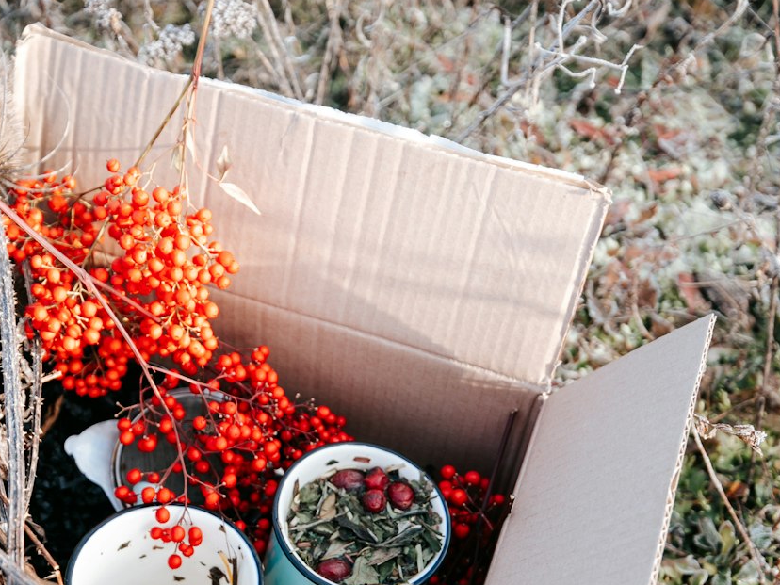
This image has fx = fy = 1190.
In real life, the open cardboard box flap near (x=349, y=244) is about 28.5 cm long.
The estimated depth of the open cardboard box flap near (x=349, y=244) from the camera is 55.0 cm.
